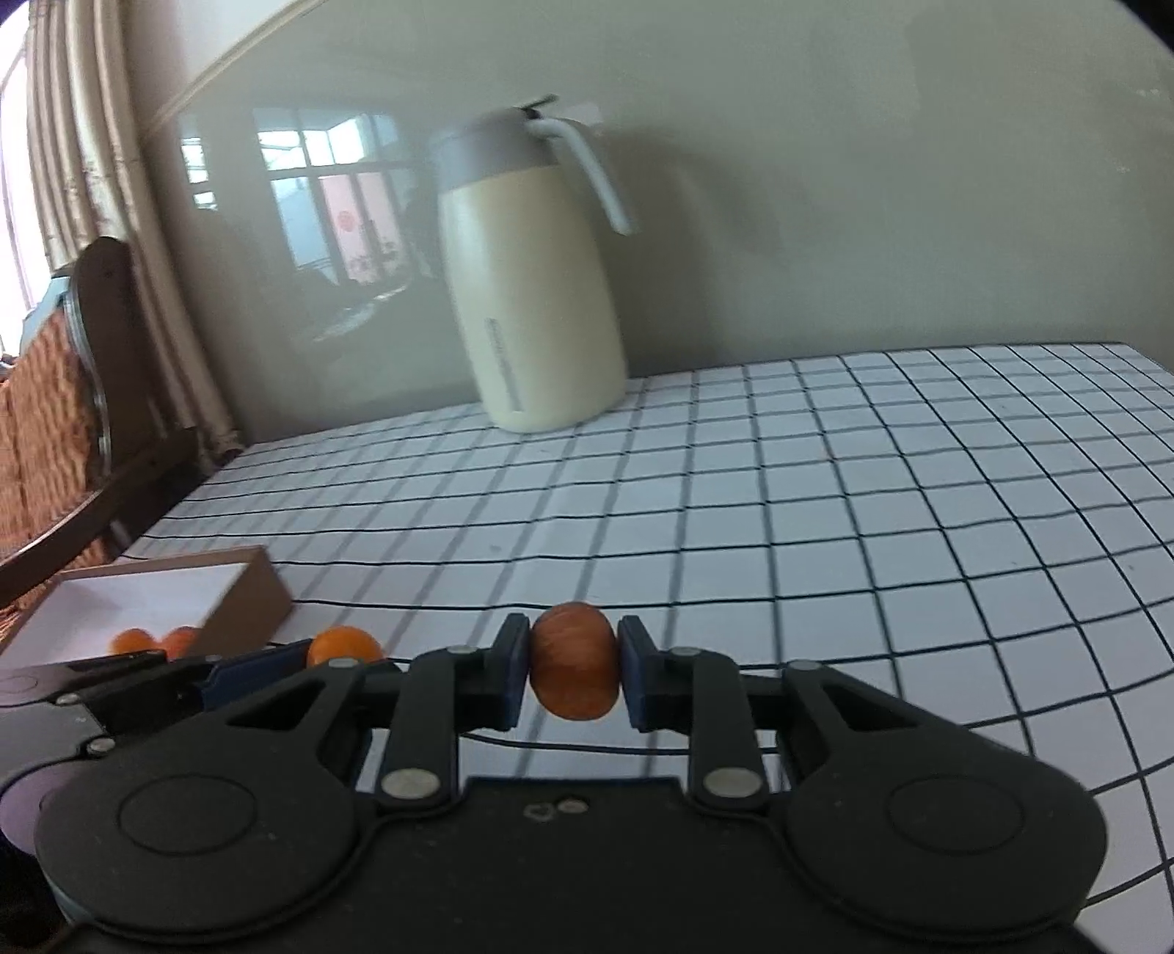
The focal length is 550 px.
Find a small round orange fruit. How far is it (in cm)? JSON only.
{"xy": [572, 641], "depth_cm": 12.8}
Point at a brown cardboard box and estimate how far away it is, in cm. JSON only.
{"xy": [230, 594], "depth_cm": 25.8}
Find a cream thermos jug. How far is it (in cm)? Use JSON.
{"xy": [527, 282], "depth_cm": 39.6}
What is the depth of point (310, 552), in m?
0.37
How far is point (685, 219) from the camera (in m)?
0.46
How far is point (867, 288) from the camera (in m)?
0.45
